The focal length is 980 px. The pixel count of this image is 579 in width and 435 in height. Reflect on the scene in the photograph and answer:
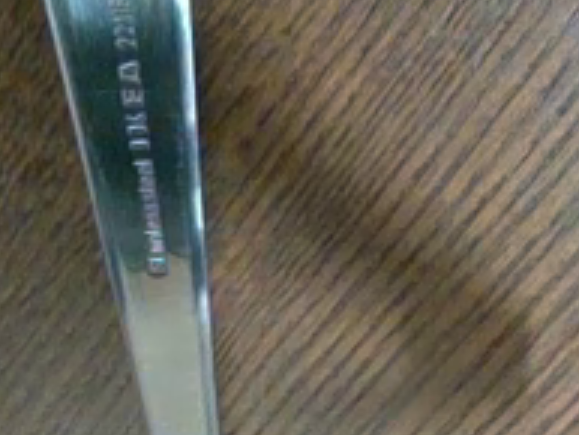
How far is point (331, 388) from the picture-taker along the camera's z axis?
0.119 meters

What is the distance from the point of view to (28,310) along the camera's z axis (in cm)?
11.4

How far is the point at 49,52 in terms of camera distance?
102mm

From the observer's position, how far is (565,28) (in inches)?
3.98

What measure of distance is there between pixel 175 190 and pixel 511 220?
0.038m

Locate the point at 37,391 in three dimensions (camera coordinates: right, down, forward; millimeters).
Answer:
(-31, 21, 119)

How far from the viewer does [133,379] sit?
0.388 feet

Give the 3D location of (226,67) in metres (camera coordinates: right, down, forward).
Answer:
(-0.007, -0.016, 0.103)

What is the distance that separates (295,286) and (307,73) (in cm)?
2.5

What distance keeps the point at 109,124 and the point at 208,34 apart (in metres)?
0.014

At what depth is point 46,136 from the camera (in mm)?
106

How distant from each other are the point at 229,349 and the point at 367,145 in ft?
0.099

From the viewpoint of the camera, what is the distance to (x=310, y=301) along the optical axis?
4.49 inches

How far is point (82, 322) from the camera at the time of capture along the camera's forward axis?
0.378 ft

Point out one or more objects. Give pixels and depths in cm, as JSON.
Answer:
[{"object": "metal fork", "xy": [130, 103], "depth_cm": 10.3}]
